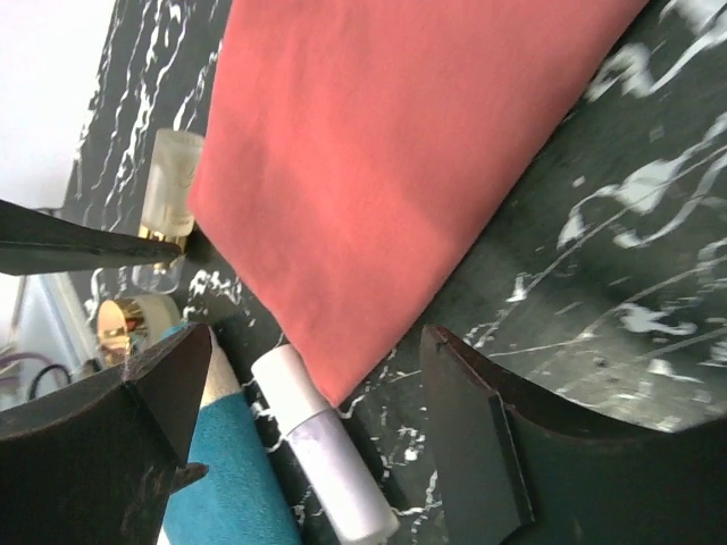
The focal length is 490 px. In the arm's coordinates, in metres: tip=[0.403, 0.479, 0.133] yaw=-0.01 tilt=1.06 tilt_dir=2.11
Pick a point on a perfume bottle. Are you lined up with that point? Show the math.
Perfume bottle: pixel (161, 204)
Spot straight below the gripper: (471, 309)
Gap right in the picture ~ -0.217 m
Gap up in the picture ~ 0.063 m
Picture right, in the arm's axes = (cos(yaw), sin(yaw)) = (cos(-0.01), sin(-0.01)) = (1.000, -0.010)
Picture up, in the arm's axes = (-sin(yaw), cos(yaw)) = (0.010, 1.000)
Move = gap right * picture right + gap up * picture up = -0.217 * (1.000, -0.010) + 0.063 * (0.010, 1.000) = (-0.216, 0.065) m
Goal = tip + move = (0.403, 0.479) + (-0.216, 0.065) = (0.187, 0.544) m
Distance to move = sqrt((-0.216)**2 + 0.065**2) = 0.226 m
Lined up (within 0.02 m)? 0.226 >= 0.02, so no
